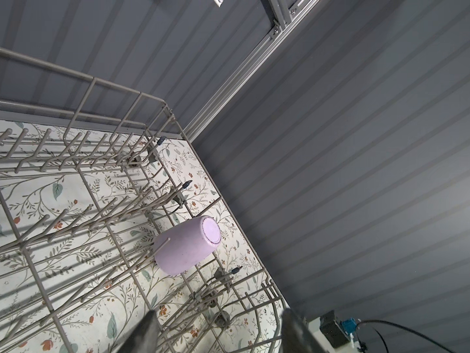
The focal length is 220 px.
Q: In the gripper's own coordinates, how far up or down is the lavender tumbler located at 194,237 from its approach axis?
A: 4.8 in down
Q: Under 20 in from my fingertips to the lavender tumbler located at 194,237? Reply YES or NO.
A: YES
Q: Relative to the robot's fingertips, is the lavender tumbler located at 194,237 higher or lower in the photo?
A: higher
